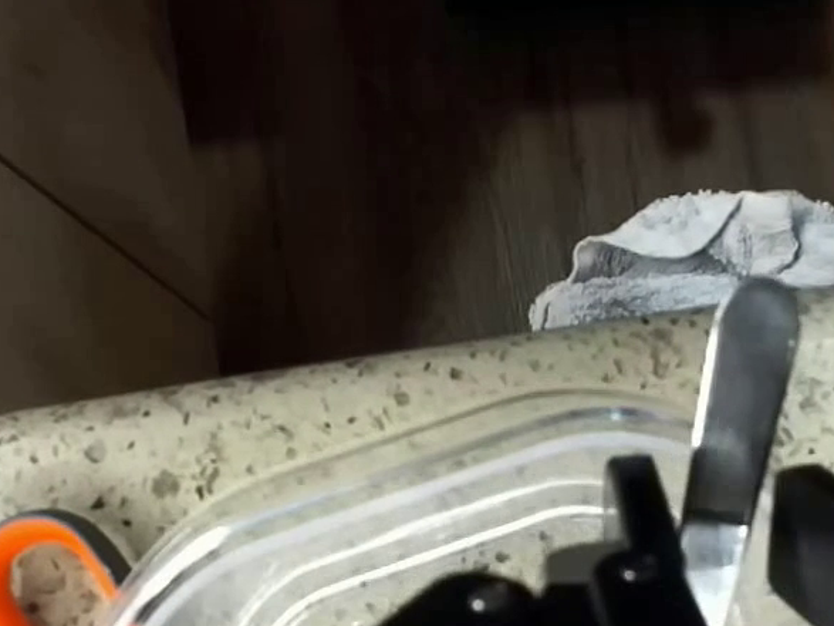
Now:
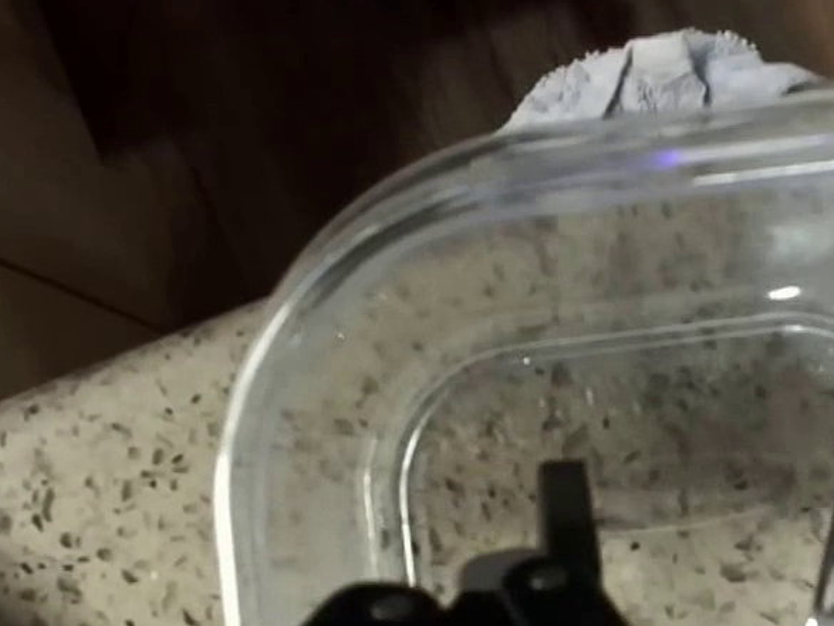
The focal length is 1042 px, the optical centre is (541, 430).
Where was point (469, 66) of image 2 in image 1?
[548, 139]
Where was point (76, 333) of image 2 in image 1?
[139, 307]
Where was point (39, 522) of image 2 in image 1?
[201, 492]
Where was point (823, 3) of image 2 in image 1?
out of view
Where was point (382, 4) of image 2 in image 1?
[481, 65]
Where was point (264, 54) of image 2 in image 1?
[361, 85]
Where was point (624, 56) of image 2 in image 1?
[734, 202]
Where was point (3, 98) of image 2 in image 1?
[121, 77]
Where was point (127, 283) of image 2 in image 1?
[187, 268]
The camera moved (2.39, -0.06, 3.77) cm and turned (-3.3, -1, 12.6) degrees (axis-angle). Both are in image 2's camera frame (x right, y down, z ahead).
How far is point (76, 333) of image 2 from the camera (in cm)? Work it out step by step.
Same point in image 1: (139, 307)
Lens distortion: small
Without the rotation = (139, 307) rotated by (3.3, 1, -12.6) degrees = (134, 336)
Disparity in x = 134 - 76 = 58 px
Pixels from centre = 134 - 541 = -407 px
Depth = (focal length * move right - pixels from centre * move ahead) / disparity = (1042 * 2.39 - (-407) * 3.77) / 58 = (2490.38 - (-1534.39)) / 58 = 4024.77 / 58 = 69.4 cm
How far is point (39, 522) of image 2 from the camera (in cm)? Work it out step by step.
Same point in image 1: (201, 492)
Lens distortion: small
Without the rotation = (201, 492) rotated by (3.3, 1, -12.6) degrees = (237, 502)
Disparity in x = 237 - 39 = 198 px
Pixels from centre = 237 - 541 = -304 px
Depth = (focal length * move right - pixels from centre * move ahead) / disparity = (1042 * 2.39 - (-304) * 3.77) / 198 = (2490.38 - (-1146.08)) / 198 = 3636.46 / 198 = 18.4 cm
